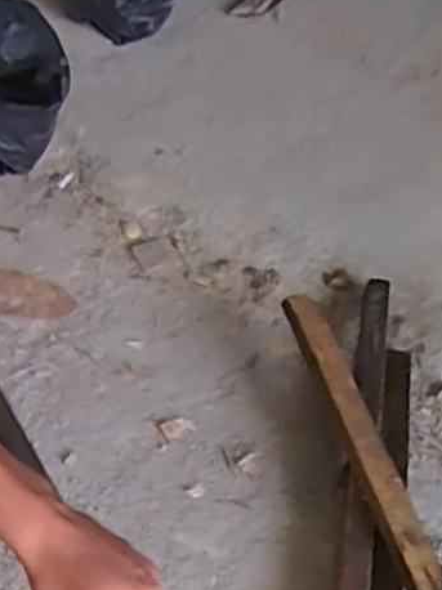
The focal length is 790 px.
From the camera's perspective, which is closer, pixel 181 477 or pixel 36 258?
pixel 181 477

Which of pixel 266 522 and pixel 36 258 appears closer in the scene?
pixel 266 522

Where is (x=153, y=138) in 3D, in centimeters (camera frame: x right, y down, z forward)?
(-8.8, -19.2, 105.1)

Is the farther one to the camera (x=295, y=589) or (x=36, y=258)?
(x=36, y=258)

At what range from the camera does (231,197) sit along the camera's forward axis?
3.394ft

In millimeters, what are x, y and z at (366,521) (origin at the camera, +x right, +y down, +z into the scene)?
(132, 204, 712)

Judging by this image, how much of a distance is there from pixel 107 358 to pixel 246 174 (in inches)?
14.73

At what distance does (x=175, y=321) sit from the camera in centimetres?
90.5

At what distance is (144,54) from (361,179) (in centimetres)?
35.6

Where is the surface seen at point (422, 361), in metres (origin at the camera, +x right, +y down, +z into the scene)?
(0.218, 0.077, 0.913)

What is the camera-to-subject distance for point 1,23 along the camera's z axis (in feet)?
3.06

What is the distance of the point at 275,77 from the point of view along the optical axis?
4.096 feet

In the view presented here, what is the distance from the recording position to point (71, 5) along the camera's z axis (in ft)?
3.87

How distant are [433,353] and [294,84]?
0.51 meters

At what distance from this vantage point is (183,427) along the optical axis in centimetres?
78.8

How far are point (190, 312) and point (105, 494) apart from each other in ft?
0.88

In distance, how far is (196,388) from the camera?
83.6cm

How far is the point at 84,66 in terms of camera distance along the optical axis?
110.8cm

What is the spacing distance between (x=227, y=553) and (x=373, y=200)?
575 mm

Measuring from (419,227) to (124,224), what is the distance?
37.7 cm

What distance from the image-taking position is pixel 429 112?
128.5cm
